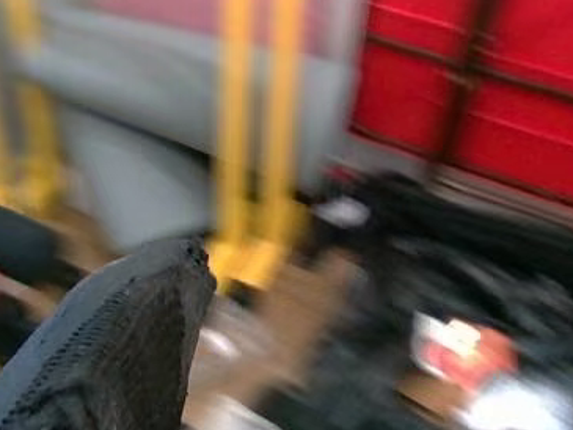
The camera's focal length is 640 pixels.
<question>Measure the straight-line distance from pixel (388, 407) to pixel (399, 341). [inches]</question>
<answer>4.2 inches</answer>
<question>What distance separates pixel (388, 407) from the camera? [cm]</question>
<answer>84.8 centimeters</answer>
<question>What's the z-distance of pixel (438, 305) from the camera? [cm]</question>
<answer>102.7 centimeters</answer>
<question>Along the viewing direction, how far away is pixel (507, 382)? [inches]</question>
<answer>37.7 inches</answer>
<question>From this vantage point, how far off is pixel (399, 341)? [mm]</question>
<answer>923 millimeters</answer>
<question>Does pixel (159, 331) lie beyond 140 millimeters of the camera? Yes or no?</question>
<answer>no</answer>
